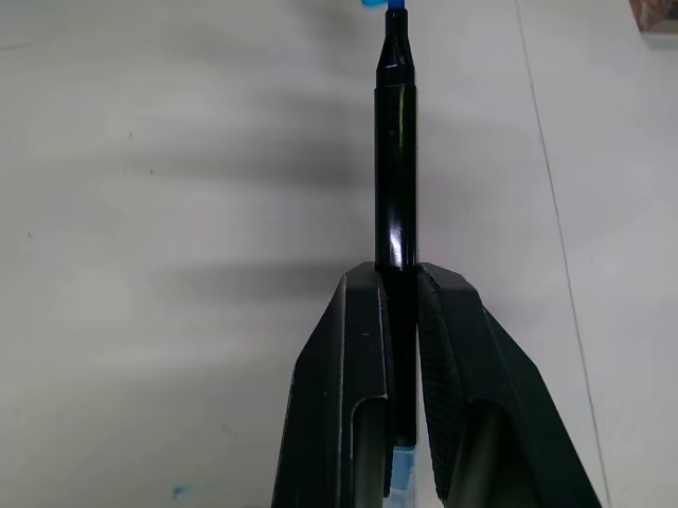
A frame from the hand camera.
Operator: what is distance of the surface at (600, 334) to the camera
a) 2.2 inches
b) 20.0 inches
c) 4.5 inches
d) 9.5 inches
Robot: d) 9.5 inches
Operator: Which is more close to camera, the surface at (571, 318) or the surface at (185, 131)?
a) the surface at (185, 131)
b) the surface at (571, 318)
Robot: a) the surface at (185, 131)
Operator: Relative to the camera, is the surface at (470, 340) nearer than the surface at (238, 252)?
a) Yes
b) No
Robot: a) Yes
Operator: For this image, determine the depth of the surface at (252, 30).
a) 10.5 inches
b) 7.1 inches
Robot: b) 7.1 inches
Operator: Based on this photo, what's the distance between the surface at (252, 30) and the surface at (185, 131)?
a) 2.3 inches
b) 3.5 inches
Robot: a) 2.3 inches
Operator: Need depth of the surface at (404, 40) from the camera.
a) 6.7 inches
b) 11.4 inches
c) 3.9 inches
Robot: c) 3.9 inches
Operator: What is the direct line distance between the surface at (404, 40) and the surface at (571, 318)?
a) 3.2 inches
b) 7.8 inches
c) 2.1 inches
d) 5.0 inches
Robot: b) 7.8 inches
